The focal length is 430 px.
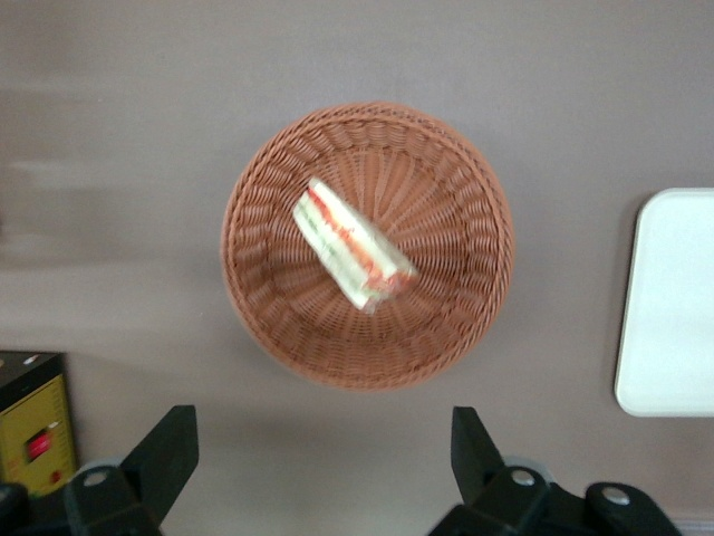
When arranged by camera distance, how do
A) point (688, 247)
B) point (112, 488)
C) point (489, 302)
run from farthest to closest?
point (688, 247) > point (489, 302) > point (112, 488)

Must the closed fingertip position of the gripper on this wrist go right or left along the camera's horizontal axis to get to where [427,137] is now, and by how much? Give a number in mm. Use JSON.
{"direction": "right", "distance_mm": 77}

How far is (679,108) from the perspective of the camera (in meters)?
0.449

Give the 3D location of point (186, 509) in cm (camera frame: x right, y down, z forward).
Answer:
(-22.8, 31.0, 56.6)

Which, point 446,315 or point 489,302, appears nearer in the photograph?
point 489,302

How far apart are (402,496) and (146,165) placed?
504 mm

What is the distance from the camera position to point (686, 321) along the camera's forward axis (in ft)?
1.632

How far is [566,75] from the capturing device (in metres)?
0.444

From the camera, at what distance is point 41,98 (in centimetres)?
45.7

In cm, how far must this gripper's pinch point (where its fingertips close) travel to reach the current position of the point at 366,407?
38.4

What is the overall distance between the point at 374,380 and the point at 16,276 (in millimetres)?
432

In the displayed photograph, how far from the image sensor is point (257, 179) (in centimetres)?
42.2

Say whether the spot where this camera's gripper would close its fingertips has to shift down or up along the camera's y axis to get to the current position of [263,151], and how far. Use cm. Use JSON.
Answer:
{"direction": "up", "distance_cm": 16.9}

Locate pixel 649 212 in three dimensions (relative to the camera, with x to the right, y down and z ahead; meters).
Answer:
(0.316, -0.067, 0.468)

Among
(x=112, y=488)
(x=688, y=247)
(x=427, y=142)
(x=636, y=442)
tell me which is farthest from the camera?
(x=636, y=442)

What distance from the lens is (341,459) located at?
546mm

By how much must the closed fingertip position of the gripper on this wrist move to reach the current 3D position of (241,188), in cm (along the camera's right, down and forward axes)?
(-10.4, -13.6, 25.9)

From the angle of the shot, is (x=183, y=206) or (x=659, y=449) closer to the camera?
(x=183, y=206)

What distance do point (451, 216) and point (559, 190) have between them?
0.123 meters

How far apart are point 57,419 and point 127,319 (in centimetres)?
14.4

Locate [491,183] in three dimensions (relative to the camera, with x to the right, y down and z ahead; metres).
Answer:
(0.125, -0.086, 0.412)

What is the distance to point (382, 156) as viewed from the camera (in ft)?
1.481

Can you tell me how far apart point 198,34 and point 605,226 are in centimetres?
48.0

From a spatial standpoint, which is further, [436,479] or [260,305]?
[436,479]

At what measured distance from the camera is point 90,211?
482mm

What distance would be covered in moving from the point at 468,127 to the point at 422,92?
0.200ft

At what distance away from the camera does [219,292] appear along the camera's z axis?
50.1 centimetres
